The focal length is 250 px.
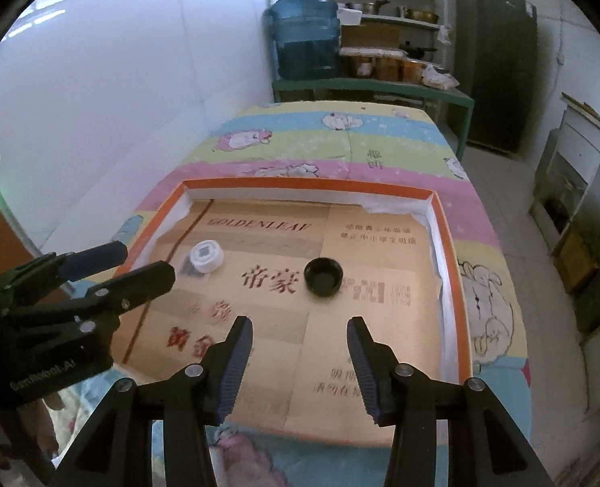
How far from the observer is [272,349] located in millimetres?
166

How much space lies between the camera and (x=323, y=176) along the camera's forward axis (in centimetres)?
31.3

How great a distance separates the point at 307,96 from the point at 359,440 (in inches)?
61.45

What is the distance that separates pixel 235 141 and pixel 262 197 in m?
0.226

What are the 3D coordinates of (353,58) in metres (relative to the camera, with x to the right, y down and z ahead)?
(0.210, -0.739, 0.770)

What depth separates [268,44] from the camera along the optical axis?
0.740 m

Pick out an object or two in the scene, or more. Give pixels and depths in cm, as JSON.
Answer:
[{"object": "black cap", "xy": [323, 279], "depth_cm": 18.9}]

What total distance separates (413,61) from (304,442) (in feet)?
3.773

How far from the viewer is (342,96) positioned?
139.9 cm

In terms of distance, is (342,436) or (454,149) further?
(454,149)

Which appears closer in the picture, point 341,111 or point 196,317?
point 196,317

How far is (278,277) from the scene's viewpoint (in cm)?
20.4

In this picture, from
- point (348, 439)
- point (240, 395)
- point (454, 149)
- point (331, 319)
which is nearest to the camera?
point (348, 439)

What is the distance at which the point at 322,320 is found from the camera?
0.177 m

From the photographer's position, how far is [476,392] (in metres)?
0.056

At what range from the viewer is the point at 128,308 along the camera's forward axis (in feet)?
0.320

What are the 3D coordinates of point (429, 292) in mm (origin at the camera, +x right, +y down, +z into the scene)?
(106, 39, 182)

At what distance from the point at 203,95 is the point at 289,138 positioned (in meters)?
0.249
